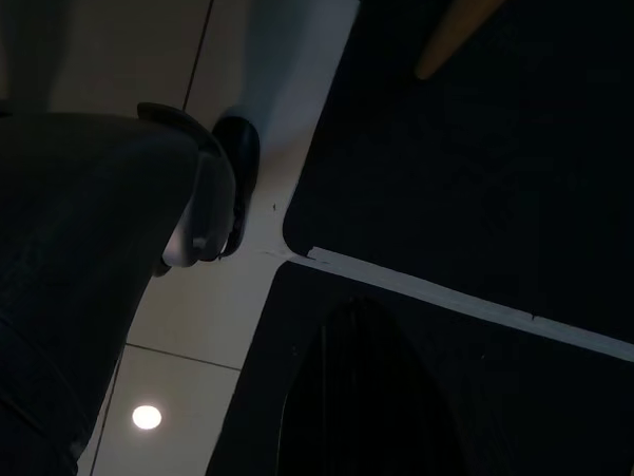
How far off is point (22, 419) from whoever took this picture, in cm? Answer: 8.7
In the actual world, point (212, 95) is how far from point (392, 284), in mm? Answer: 390
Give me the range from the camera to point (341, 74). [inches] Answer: 22.7
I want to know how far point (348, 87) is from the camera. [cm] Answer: 58.4
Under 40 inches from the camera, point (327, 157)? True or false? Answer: True.
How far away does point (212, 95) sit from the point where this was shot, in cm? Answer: 56.9
